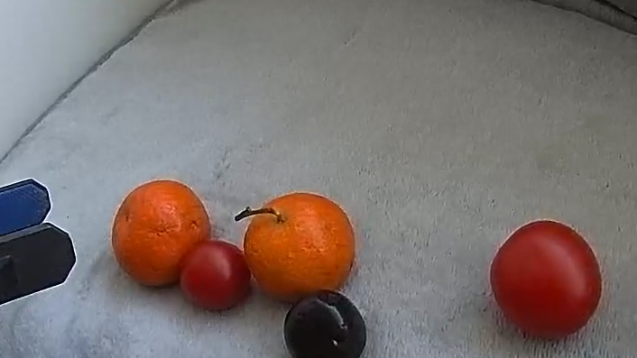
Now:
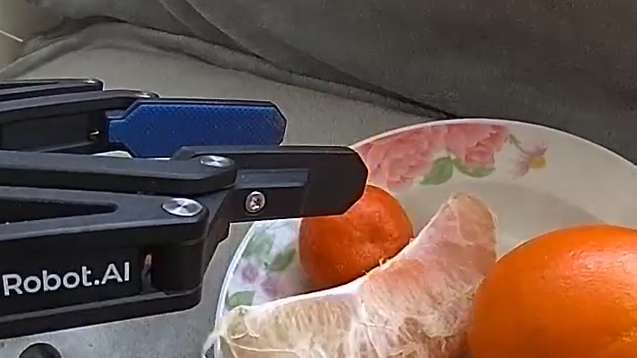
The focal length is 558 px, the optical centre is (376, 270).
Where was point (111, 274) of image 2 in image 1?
moved
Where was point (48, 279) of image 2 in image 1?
moved
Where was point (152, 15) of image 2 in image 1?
out of view
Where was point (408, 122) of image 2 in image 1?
out of view
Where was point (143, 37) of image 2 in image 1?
out of view
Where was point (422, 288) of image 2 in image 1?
out of view
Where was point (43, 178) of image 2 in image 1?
moved
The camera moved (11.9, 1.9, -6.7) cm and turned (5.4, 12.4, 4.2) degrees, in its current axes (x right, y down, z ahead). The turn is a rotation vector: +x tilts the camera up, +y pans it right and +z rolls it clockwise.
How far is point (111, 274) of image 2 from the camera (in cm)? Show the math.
Match in image 1: it moved, so can't triangulate
Depth ≈ 8.2 cm
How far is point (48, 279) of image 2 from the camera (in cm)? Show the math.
Match in image 1: it moved, so can't triangulate
Depth ≈ 7.6 cm
